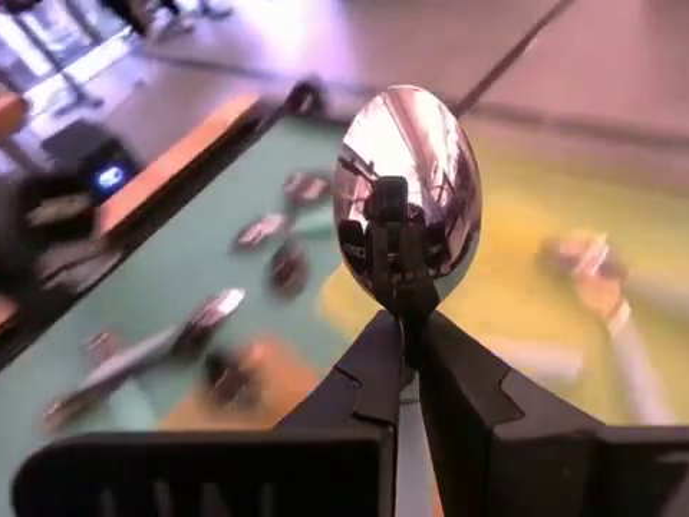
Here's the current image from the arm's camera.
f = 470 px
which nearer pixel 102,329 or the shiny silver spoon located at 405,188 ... the shiny silver spoon located at 405,188
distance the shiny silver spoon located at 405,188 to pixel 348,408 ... 4.7 cm
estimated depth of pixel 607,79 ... 190.6 cm
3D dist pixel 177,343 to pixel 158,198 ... 32.7 cm
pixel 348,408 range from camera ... 6.3 cm
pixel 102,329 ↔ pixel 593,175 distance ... 56.9 cm
